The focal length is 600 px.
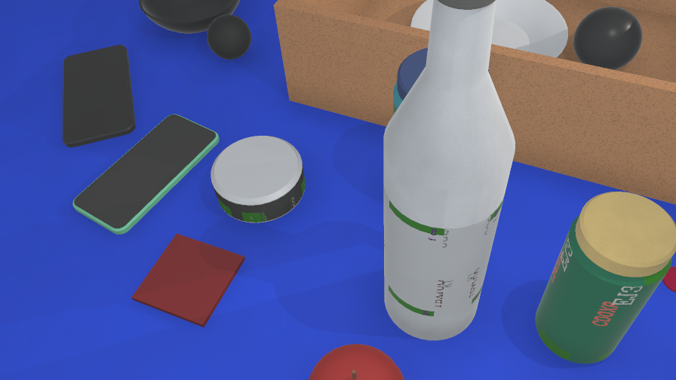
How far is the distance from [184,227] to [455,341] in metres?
0.263

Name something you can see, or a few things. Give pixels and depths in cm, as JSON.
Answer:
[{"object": "can", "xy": [258, 179], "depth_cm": 54.2}, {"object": "tile", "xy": [188, 280], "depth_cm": 51.5}, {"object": "ball", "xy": [608, 38], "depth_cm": 60.4}, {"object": "phone", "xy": [96, 96], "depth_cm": 67.0}]

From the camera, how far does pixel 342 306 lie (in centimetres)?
49.5

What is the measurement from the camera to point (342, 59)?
58.0 cm

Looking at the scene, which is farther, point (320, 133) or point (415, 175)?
point (320, 133)

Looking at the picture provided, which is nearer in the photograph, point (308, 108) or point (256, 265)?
point (256, 265)

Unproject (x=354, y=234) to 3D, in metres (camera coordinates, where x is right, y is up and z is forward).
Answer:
(0.015, -0.040, 0.539)

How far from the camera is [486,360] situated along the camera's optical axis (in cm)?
45.8

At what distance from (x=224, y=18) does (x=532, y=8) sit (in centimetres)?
35.8

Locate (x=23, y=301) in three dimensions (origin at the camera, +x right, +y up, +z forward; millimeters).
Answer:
(-270, -96, 516)

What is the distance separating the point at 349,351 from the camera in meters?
0.406

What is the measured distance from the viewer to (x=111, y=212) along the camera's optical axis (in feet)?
1.847

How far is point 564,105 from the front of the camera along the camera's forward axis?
51.0 cm

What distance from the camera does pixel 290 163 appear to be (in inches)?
21.71

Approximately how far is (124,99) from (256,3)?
226 mm

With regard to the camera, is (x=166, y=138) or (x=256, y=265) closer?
(x=256, y=265)

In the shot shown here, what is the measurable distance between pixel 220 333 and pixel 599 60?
18.15 inches

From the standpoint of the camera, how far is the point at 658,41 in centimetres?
67.8
